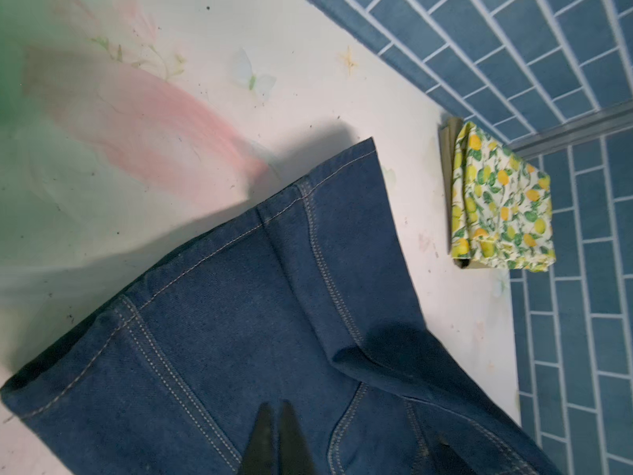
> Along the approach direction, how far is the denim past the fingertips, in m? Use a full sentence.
The forward distance from the fingertips along the tool axis to the denim is 0.108 meters.
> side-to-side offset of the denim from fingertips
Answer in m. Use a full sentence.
To be in line with the denim, the fingertips should slide 0.001 meters left.
